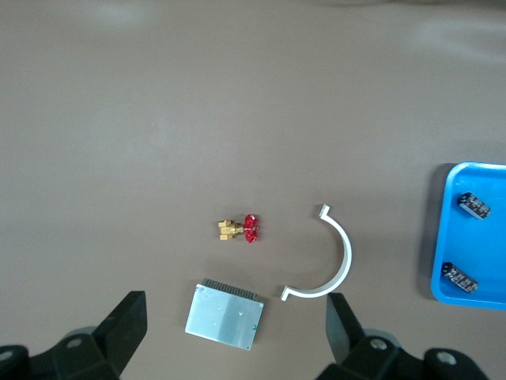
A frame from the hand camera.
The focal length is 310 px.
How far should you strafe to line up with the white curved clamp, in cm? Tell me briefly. 11.6 centimeters right.
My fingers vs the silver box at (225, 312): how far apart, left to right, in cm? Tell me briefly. Just about 4.6 centimeters left.
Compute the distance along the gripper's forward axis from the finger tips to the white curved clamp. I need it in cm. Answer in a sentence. It's 40.3 centimeters.
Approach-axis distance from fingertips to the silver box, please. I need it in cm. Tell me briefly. Still 39.0 centimeters.
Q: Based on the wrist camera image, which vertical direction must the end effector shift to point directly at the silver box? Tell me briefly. Needs to go down.
